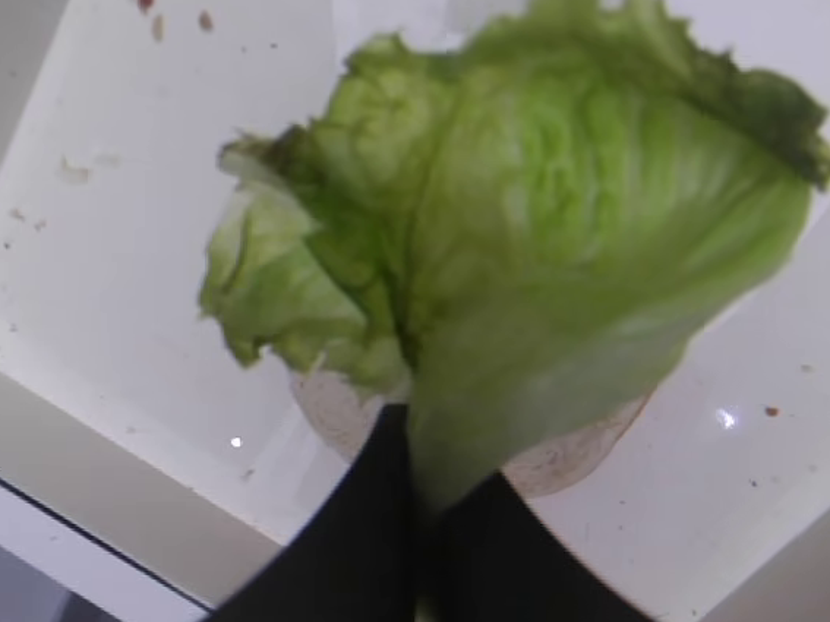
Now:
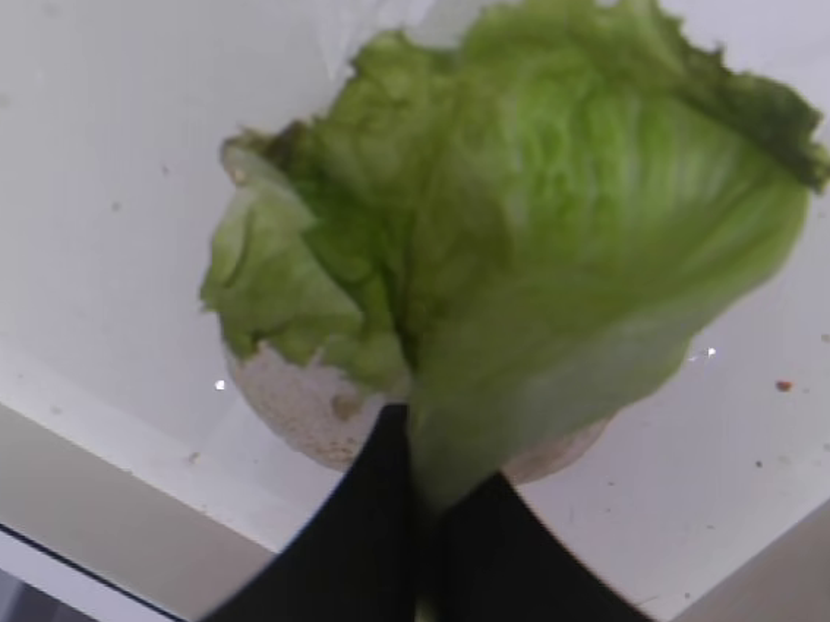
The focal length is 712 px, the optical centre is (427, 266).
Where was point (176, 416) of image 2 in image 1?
[236, 435]
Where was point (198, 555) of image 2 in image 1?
[249, 565]
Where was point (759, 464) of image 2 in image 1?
[753, 484]
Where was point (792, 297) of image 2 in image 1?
[774, 332]
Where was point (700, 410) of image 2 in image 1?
[699, 433]
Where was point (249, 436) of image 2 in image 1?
[299, 455]
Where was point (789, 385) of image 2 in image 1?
[777, 411]
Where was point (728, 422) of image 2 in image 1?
[724, 444]
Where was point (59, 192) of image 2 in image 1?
[152, 237]
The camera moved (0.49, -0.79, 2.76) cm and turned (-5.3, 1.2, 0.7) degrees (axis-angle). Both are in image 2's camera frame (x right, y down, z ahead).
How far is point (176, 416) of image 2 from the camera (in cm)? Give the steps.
Match in image 1: (236, 435)
Lens distortion: small
Without the rotation = (236, 435) rotated by (5.3, -1.2, -0.7) degrees = (225, 370)
Parallax in x = 225 - 176 = 49 px
Pixels from centre = 225 - 427 = -202 px
Depth = (focal length * move right - pixels from centre * move ahead) / parallax = (712 * 0.49 - (-202) * 2.76) / 49 = (348.88 - (-557.52)) / 49 = 906.4 / 49 = 18.5 cm
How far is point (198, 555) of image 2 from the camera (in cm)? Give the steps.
Match in image 1: (249, 565)
Lens distortion: small
Without the rotation = (249, 565) rotated by (5.3, -1.2, -0.7) degrees = (243, 494)
Parallax in y = 494 - 555 = -61 px
Pixels from centre = 494 - 266 = 228 px
Depth = (focal length * move down - pixels from centre * move ahead) / parallax = (712 * (-0.79) - 228 * 2.76) / (-61) = (-562.48 - 629.28) / (-61) = -1191.76 / (-61) = 19.5 cm
